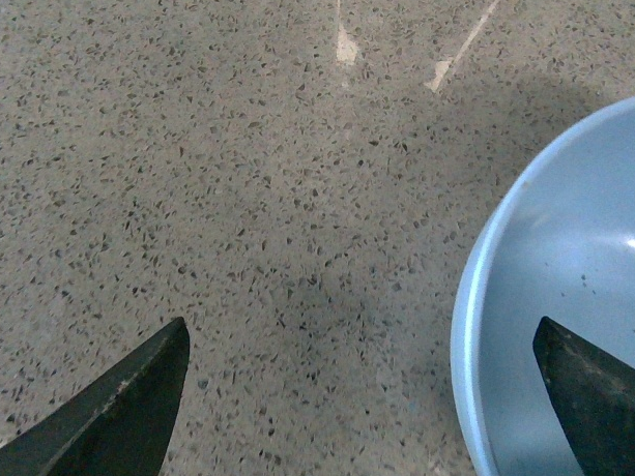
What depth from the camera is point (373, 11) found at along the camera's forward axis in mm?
170

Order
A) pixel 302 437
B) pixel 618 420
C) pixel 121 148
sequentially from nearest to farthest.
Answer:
1. pixel 618 420
2. pixel 302 437
3. pixel 121 148

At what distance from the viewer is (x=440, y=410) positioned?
132 millimetres

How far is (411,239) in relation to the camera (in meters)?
0.15

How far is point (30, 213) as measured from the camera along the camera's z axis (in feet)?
0.47

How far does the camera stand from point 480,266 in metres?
0.09

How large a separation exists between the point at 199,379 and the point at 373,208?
0.08m

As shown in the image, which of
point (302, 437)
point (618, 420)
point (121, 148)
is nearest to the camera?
point (618, 420)

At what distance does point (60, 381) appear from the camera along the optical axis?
0.428 feet

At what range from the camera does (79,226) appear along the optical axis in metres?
0.14

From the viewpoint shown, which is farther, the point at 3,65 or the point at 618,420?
the point at 3,65

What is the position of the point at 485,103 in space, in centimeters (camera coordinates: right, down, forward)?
(6.6, -5.2, 16.2)

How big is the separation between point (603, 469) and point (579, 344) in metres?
0.02

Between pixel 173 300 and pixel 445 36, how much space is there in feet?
0.48

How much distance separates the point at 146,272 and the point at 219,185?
0.128 ft

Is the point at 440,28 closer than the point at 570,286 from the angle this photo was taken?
No

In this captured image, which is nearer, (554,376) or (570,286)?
(554,376)

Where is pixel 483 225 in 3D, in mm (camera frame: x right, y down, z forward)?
(60, -5, 149)

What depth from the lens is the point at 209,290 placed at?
0.14 m

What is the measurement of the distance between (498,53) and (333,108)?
0.07 metres

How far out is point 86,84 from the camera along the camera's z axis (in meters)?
0.16

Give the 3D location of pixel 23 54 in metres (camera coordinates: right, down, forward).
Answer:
(-0.114, -0.071, 0.160)

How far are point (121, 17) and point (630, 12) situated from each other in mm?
211
